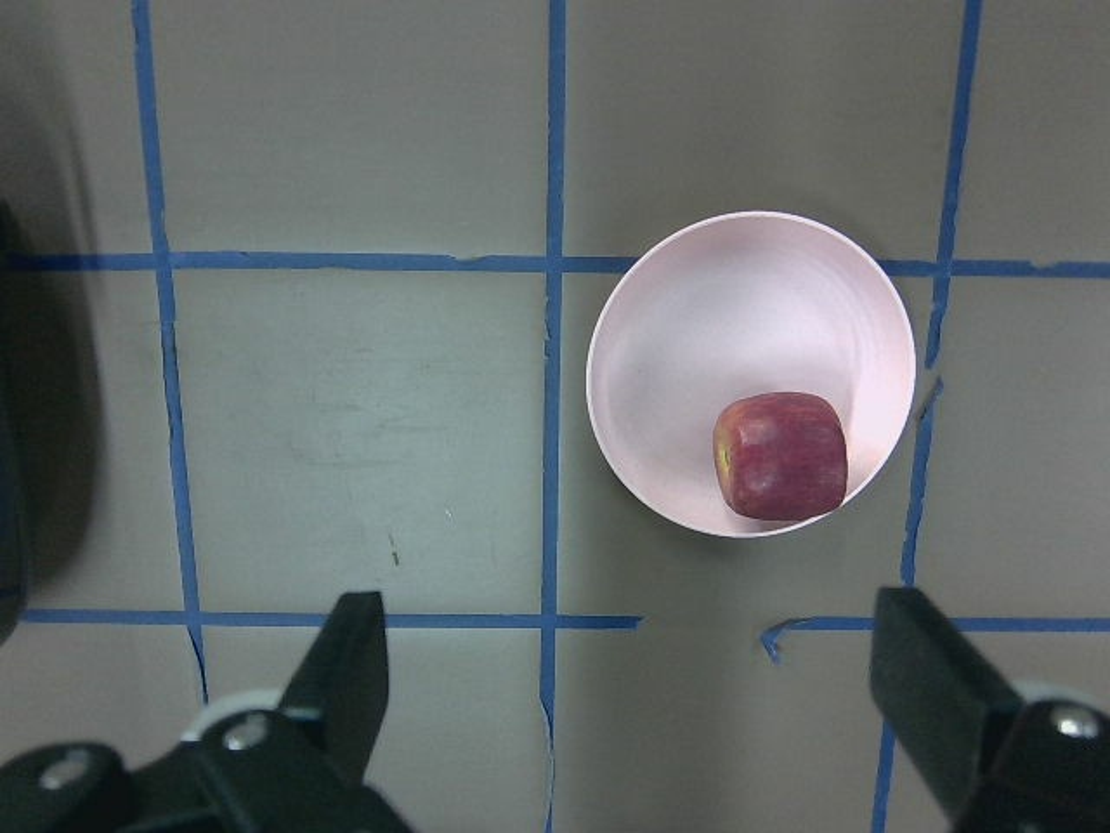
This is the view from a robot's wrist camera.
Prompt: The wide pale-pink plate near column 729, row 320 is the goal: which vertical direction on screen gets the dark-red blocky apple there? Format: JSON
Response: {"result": "up"}

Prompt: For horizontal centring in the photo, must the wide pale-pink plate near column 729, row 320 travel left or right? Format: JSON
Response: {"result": "left"}

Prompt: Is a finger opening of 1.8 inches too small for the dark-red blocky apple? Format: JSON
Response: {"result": true}

